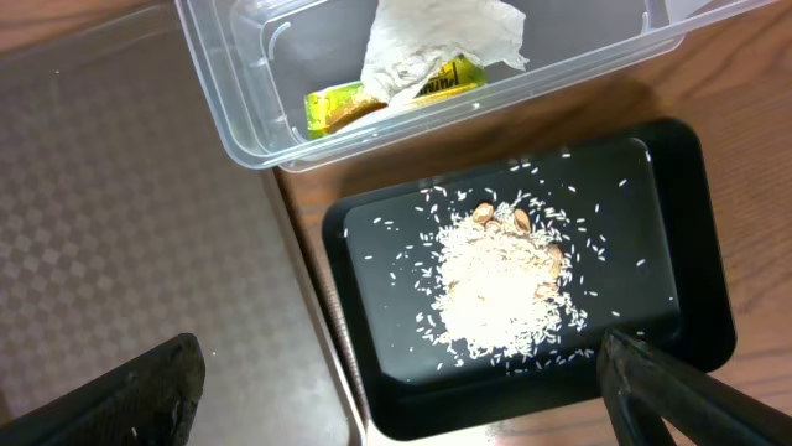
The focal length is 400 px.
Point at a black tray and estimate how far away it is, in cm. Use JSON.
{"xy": [666, 296], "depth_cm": 32.6}
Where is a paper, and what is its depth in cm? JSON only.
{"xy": [427, 31], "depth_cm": 28.4}
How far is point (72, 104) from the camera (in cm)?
31.9
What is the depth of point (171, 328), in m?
0.33
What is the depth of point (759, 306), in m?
0.33
